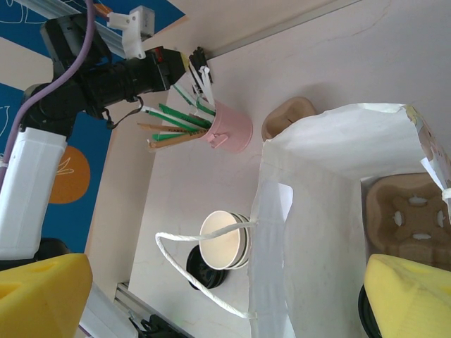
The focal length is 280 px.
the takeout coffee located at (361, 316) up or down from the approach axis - down
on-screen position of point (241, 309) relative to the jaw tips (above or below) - below
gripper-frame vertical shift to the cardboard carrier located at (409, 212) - down by 15.0 centimeters
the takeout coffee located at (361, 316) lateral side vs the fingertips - right
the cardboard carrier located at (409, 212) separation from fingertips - 38.0 centimeters
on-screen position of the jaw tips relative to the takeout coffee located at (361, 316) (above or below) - above
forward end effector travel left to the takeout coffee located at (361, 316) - 11.9 centimeters
